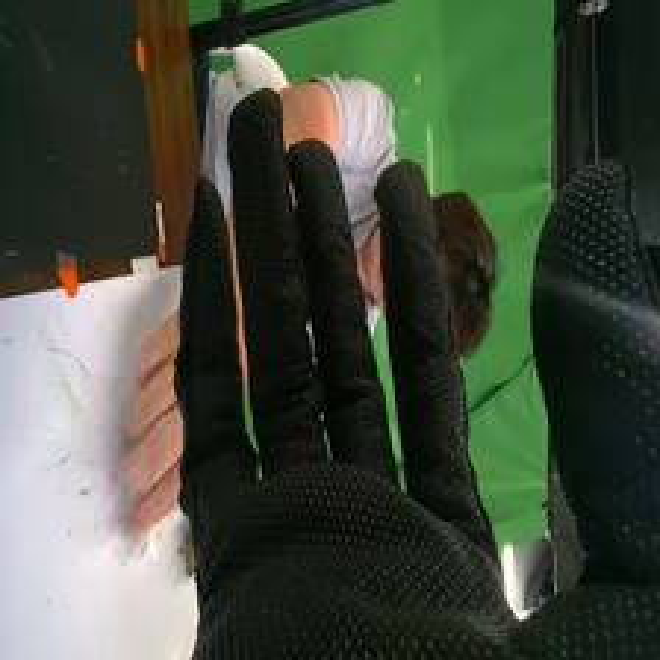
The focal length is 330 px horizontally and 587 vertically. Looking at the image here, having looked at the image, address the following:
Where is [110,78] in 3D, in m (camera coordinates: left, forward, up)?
(0.191, 0.283, 0.121)

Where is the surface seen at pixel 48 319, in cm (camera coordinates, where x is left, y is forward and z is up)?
(18.1, 21.0, 0.3)

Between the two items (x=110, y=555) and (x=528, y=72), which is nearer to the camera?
(x=110, y=555)

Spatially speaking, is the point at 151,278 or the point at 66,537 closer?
the point at 66,537

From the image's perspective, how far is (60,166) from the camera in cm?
22.7

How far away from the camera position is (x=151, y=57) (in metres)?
0.350

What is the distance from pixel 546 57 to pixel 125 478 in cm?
158.7

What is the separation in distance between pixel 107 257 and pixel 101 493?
0.341ft

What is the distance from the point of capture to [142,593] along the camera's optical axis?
0.279 metres

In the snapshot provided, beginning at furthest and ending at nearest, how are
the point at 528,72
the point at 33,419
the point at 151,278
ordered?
the point at 528,72 → the point at 151,278 → the point at 33,419

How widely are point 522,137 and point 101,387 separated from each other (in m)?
1.481

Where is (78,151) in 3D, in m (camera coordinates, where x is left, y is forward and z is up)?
(0.189, 0.244, 0.073)

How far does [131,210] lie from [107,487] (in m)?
0.138

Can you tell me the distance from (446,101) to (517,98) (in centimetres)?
27.8

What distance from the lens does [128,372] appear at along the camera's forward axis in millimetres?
280

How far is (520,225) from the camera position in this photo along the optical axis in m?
1.321

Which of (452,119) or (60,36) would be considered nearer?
(60,36)

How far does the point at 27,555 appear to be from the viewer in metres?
0.186

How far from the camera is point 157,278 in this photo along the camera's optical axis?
0.334 m

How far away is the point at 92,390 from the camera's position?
241 millimetres

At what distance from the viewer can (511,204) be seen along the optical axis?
1320 millimetres

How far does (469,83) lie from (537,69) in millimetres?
266

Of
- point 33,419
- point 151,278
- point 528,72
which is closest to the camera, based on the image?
point 33,419
